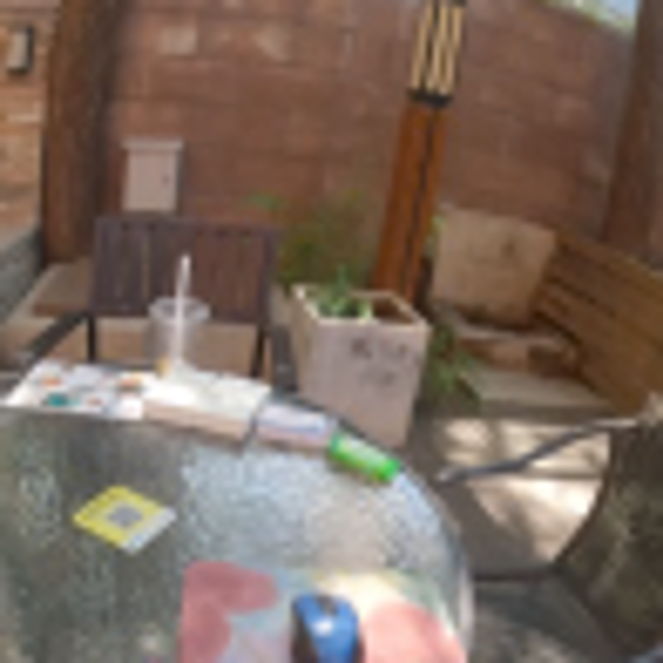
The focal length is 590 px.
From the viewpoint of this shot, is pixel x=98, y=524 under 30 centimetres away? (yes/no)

No.

